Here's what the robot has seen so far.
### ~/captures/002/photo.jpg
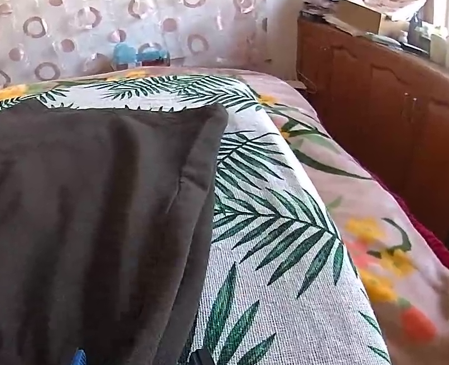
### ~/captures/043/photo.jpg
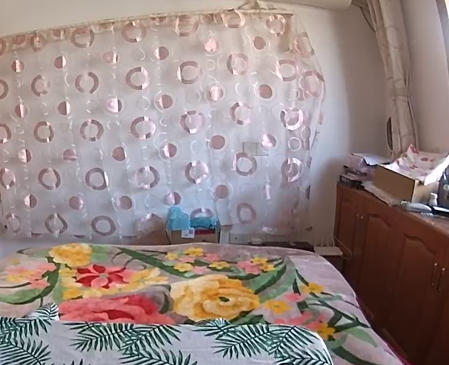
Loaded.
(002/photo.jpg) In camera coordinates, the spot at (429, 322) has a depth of 0.43 meters.
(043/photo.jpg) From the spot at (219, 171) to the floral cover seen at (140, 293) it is 1.20 meters.
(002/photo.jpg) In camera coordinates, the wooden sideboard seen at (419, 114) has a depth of 1.26 meters.
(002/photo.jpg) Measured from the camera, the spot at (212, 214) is 0.20 meters away.
